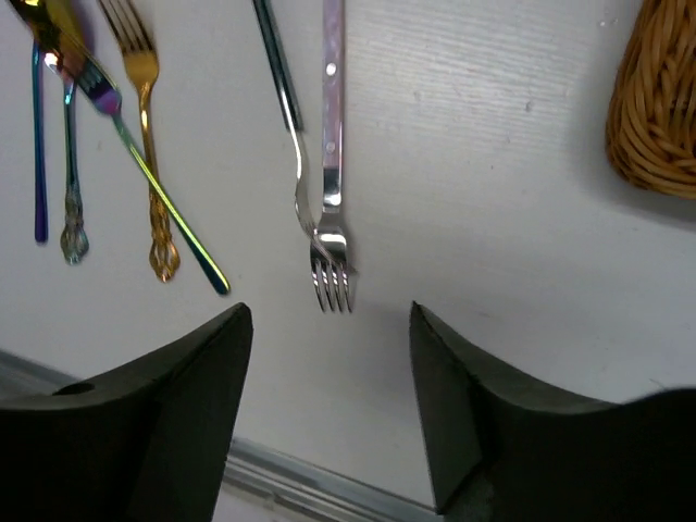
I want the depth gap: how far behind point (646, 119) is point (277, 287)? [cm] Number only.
12.6
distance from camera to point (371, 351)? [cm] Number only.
30.0
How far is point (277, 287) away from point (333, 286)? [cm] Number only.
4.1
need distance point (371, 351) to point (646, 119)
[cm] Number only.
20.5
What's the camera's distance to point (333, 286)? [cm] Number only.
29.6
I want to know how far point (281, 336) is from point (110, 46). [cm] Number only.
23.8
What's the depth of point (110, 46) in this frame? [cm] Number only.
29.5
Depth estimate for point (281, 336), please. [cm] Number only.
31.4
